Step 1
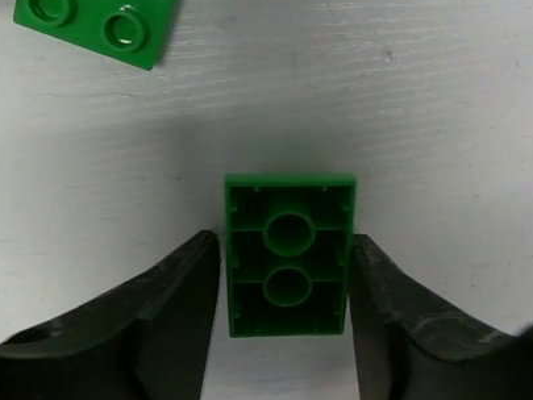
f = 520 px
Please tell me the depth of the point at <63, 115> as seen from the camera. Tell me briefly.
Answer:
Approximately 13.7 centimetres.
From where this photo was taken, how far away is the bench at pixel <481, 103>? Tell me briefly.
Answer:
Around 13.7 centimetres.
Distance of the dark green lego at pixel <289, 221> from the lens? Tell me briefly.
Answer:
Looks like 13.4 centimetres.
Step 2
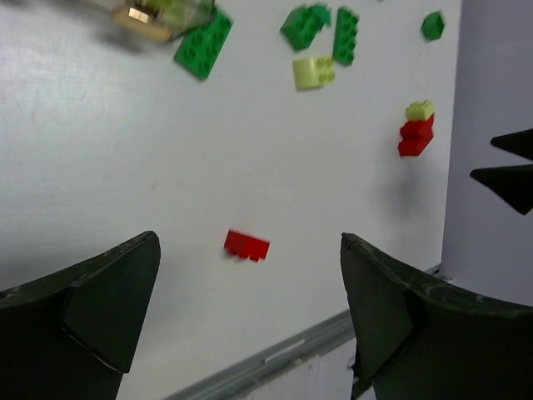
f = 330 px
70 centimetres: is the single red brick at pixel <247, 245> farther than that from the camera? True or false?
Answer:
False
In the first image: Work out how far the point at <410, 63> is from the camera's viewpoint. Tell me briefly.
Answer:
Around 13.2 centimetres.
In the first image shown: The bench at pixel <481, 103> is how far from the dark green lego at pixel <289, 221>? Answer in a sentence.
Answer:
I'd say 6.2 centimetres.
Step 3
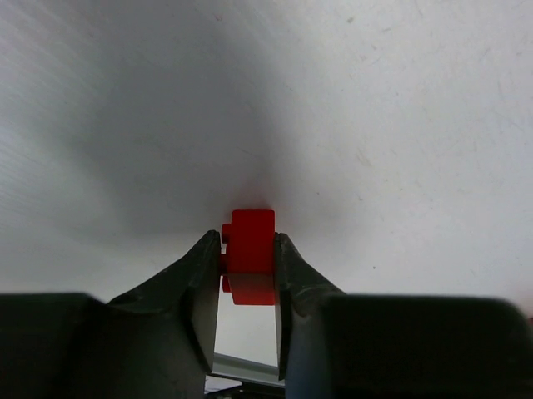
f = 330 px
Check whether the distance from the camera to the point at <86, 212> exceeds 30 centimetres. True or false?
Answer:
False
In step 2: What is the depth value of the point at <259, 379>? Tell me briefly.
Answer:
39.4 centimetres, roughly.
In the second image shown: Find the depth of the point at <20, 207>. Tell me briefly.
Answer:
22.1 centimetres or so.
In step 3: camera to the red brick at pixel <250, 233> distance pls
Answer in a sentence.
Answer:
The depth is 14.0 centimetres.
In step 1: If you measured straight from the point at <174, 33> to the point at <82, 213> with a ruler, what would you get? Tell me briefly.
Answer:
Approximately 5.8 centimetres.
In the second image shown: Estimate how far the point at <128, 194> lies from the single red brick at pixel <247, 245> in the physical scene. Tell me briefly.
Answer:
Straight line: 11.7 centimetres.
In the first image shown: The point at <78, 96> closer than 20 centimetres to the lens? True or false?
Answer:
True
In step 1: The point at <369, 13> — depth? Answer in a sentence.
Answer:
Its depth is about 12.6 centimetres.
